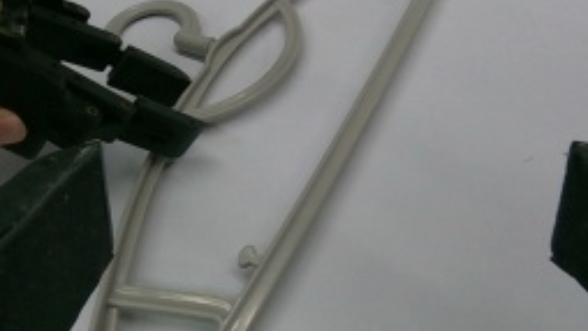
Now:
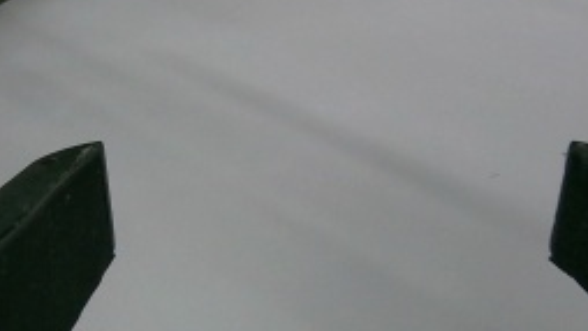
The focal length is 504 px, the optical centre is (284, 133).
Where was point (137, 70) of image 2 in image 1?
[143, 39]
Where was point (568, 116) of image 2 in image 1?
out of view
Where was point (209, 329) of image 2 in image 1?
[221, 318]
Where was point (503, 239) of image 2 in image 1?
[537, 228]
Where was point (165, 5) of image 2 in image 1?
out of view
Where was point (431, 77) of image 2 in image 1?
[458, 52]
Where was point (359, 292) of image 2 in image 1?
[383, 282]
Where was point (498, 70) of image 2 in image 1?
[530, 46]
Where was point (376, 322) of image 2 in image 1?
[401, 315]
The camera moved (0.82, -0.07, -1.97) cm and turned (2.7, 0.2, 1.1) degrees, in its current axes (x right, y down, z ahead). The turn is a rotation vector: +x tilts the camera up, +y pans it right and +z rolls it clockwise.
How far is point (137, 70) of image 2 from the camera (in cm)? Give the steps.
In image 1: (143, 39)
Lens distortion: small
With the camera's turn undone = (143, 39) rotated by (-2.7, -0.2, -1.1) degrees = (141, 66)
Shift in x = 141 - 137 = 4 px, too small to triangulate
Estimated depth ≈ 35.0 cm
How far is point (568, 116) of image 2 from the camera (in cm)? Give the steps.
In image 1: out of view, so can't triangulate
Estimated depth ≈ 29.8 cm
